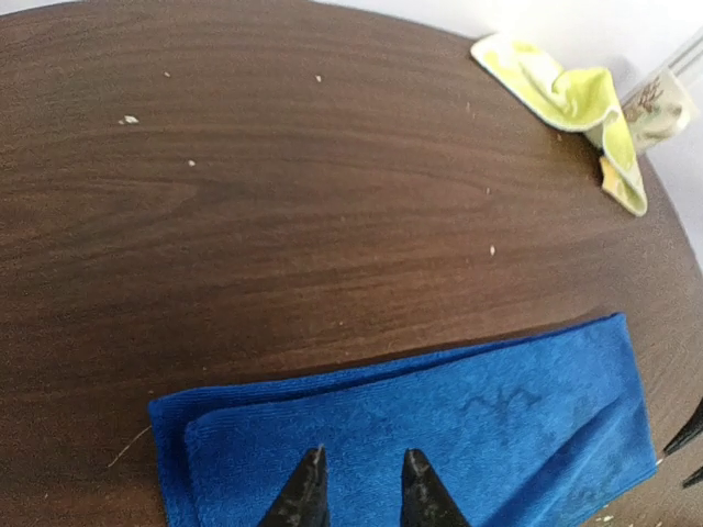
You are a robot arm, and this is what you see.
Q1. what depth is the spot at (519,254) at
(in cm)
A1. 25.4

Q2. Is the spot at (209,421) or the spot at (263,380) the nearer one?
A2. spot at (209,421)

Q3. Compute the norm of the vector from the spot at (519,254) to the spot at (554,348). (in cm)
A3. 7.4

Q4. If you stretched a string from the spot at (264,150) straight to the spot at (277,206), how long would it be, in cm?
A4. 4.0

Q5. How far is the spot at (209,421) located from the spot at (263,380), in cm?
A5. 3.2

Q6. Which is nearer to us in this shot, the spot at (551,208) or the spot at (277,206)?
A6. spot at (277,206)

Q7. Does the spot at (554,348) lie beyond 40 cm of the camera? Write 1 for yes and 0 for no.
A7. 0

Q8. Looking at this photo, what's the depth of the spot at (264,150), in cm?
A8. 20.8

